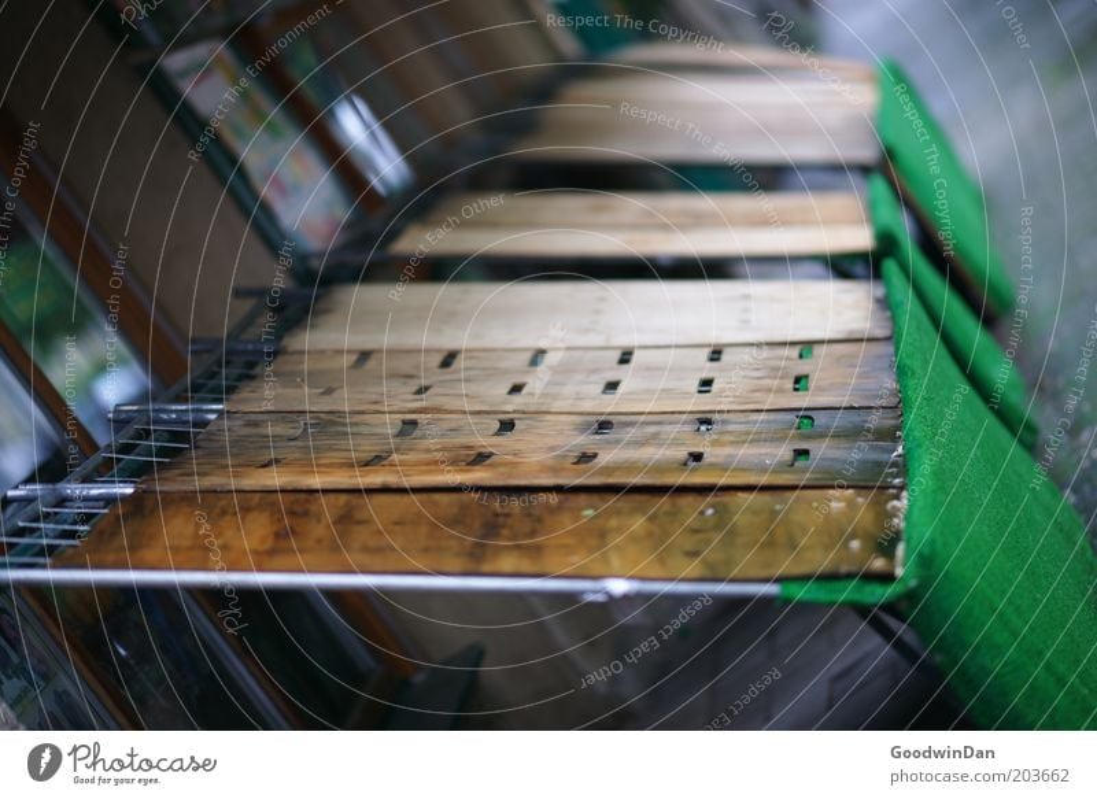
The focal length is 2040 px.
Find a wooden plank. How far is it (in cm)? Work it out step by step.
Location: (505, 536)
Edge pixels: (59, 557), (896, 529)
Apparent span = sqrt((896 - 59)^2 + (557 - 529)^2) = 837 px
True span: about 75.0 cm
Depth = focal length * true span / apparent span = 2040 * 75.0 / 837 = 182.8 cm
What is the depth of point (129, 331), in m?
2.294
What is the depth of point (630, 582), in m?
1.763
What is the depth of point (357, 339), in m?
2.305
